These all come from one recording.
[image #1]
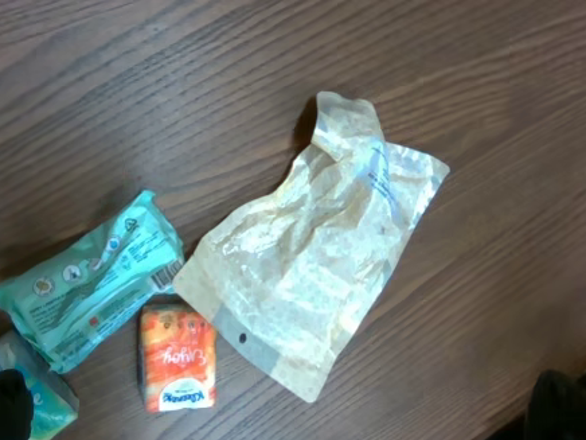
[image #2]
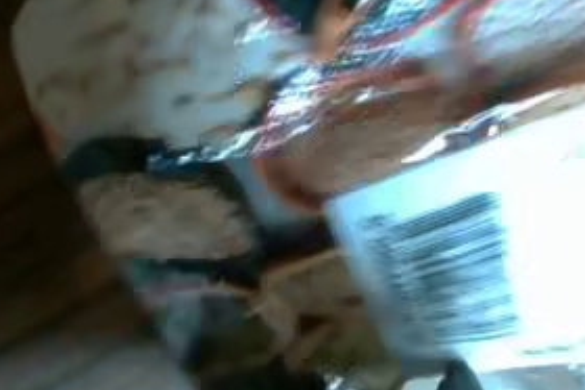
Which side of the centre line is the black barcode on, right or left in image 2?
Right.
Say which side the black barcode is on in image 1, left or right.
Left.
